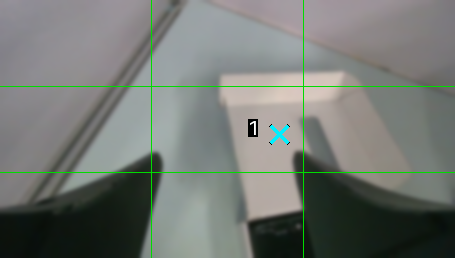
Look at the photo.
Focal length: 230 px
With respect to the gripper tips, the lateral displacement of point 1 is 9 cm right.
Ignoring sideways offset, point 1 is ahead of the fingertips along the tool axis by 19 cm.
